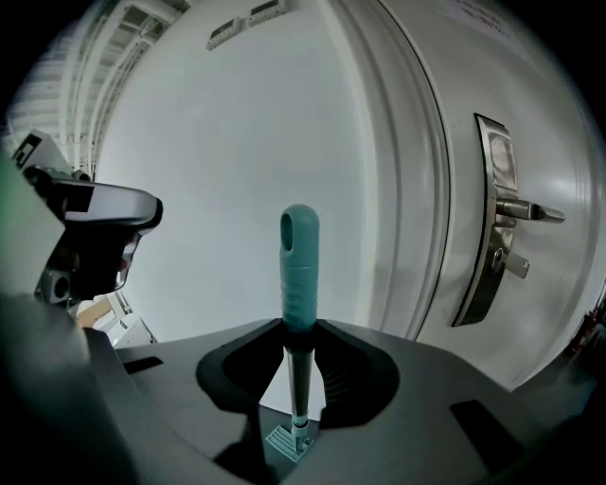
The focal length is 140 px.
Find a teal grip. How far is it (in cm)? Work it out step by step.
Position in the image: (299, 223)
Edge pixels: (280, 269), (318, 269)
Span in pixels = 318 − 280 = 38 px
Actual span ≈ 2.3 cm
Depth = focal length × actual span / span in pixels = 140 × 2.3 / 38 = 8.5 cm
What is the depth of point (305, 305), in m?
0.09
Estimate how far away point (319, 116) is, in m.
0.15
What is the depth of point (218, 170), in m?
0.20
